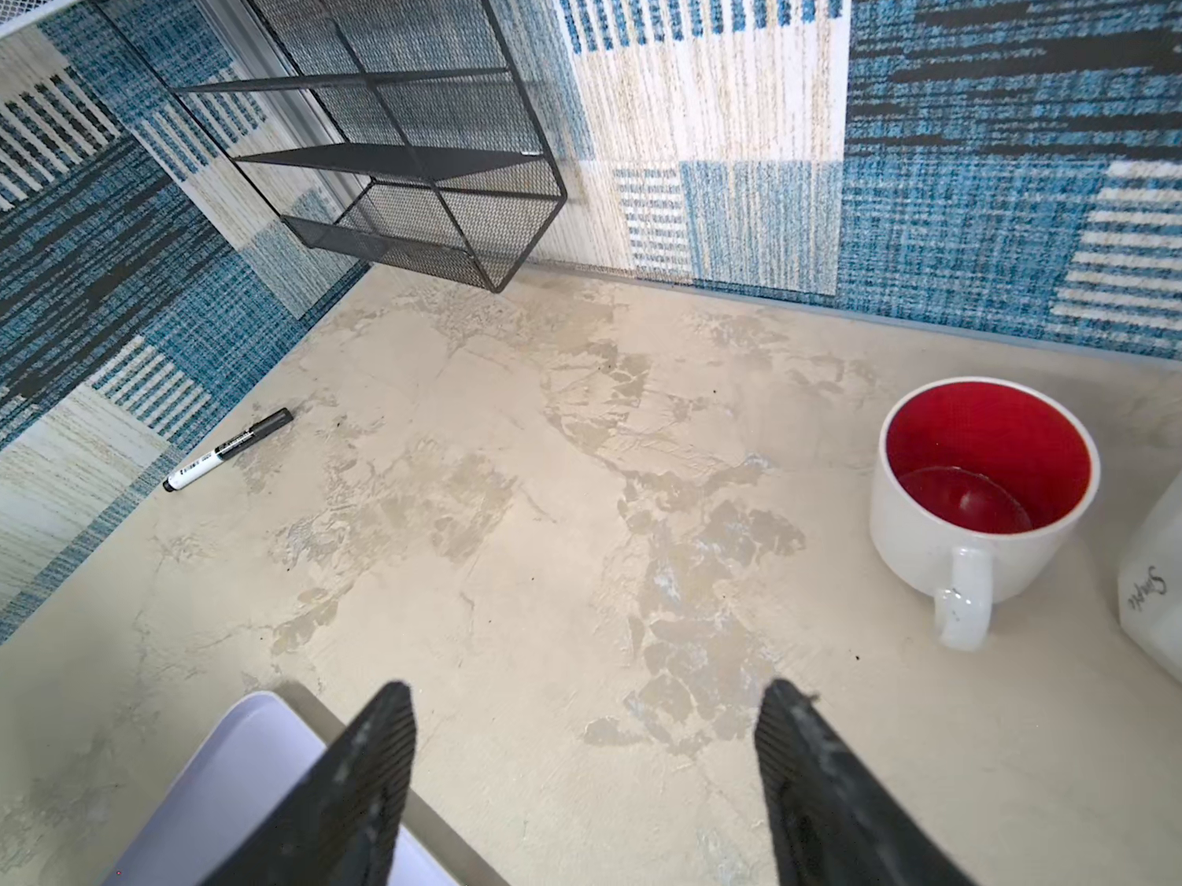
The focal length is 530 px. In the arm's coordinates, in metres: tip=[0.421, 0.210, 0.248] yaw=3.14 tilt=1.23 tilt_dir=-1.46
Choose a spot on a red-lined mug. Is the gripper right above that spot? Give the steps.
Red-lined mug: pixel (985, 481)
Spot straight below the gripper: (725, 853)
Offset right in the picture ~ 0.179 m
Offset up in the picture ~ 0.151 m
Picture right, in the arm's axes = (cos(yaw), sin(yaw)) = (cos(3.14), sin(3.14)) = (-1.000, 0.002)
Picture up, in the arm's axes = (-sin(yaw), cos(yaw)) = (-0.002, -1.000)
Move = offset right * picture right + offset up * picture up = 0.179 * (-1.000, 0.002) + 0.151 * (-0.002, -1.000) = (-0.179, -0.151) m
Goal = tip + move = (0.421, 0.210) + (-0.179, -0.151) = (0.242, 0.059) m
Length of the move = sqrt((-0.179)**2 + (-0.151)**2) = 0.234 m
Lined up (within 0.02 m)? 0.234 >= 0.02, so no
